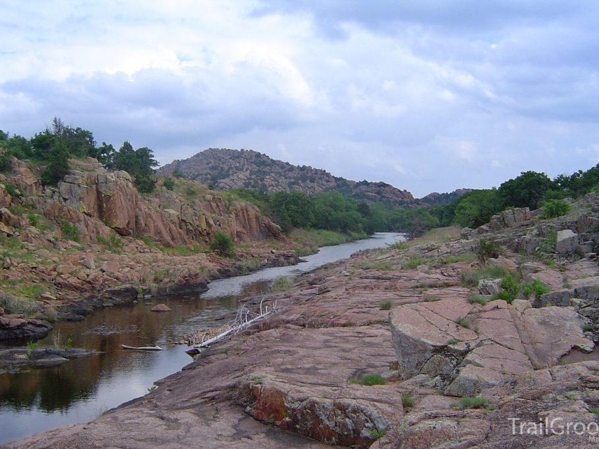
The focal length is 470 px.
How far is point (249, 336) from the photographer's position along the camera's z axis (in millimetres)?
16281

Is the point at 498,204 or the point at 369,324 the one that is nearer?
the point at 369,324

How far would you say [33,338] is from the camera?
1949 centimetres

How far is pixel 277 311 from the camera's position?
68.4 feet

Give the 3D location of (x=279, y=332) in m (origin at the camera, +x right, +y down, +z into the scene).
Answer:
(-0.67, 3.53, 15.33)

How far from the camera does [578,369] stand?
6323 millimetres

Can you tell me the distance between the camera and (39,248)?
92.4ft

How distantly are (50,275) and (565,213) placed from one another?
2865cm

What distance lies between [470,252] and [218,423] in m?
19.8

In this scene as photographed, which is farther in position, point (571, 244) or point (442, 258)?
point (442, 258)

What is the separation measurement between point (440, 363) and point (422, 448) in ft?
8.44

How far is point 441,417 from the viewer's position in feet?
19.6

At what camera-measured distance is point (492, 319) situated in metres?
9.32

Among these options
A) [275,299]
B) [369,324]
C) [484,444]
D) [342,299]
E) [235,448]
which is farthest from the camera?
[275,299]

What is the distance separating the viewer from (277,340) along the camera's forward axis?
1412 cm

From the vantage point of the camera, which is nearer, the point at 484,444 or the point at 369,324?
the point at 484,444

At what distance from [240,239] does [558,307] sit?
155ft

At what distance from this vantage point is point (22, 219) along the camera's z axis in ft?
98.0

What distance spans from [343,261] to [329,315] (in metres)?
24.5

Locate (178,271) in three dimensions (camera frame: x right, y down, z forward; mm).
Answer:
(-8628, 3382, 33391)

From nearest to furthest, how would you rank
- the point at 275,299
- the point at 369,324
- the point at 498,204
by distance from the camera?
the point at 369,324 < the point at 275,299 < the point at 498,204

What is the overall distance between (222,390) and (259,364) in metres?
1.63

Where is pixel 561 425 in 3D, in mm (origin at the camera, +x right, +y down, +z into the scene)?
(2746, 2100, 4939)
